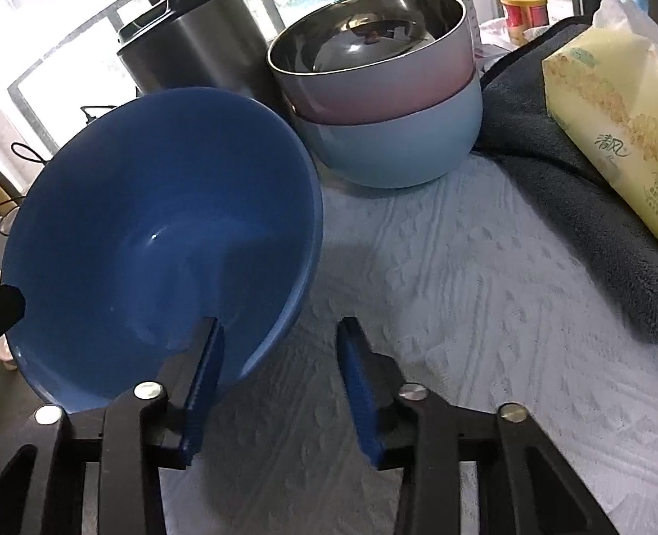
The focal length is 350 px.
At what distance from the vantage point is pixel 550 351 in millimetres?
124

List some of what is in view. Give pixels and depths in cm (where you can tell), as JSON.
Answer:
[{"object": "grey towel", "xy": [582, 216]}, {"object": "yellow tissue pack", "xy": [638, 137]}, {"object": "steel cooker", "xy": [194, 41], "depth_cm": 14.2}]

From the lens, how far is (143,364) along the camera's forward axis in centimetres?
15.4

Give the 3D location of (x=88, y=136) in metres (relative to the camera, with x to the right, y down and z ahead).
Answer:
(-0.130, -0.069, 0.145)

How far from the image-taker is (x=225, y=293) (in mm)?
172

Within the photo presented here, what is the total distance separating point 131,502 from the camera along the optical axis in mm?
43

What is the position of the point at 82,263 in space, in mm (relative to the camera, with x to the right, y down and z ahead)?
(-138, 1, 159)

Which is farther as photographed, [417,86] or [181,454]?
[417,86]

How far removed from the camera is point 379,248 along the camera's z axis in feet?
0.63

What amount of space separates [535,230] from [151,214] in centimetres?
21.7

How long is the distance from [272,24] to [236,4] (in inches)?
71.15

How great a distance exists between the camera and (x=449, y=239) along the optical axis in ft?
0.59

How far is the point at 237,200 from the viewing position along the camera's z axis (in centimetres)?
17.4

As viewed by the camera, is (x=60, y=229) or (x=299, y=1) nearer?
(x=60, y=229)

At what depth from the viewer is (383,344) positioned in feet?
0.51

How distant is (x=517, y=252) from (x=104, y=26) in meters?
1.99

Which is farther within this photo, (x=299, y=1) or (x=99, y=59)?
(x=299, y=1)

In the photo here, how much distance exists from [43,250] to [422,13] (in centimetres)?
25.4
